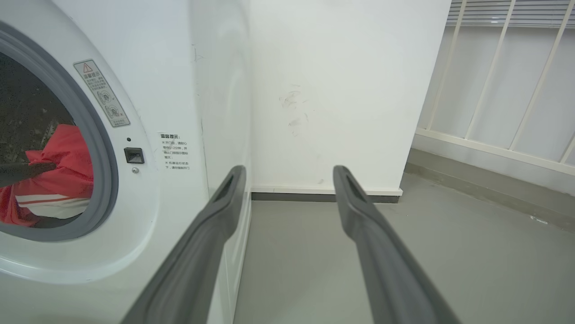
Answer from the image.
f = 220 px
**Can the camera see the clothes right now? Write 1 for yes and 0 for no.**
1

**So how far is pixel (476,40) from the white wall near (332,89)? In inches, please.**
Roughly 40.1 inches

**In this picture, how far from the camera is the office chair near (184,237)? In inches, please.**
I can't find the office chair in this picture.

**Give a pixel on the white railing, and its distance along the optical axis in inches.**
(492,67), 46.0 inches

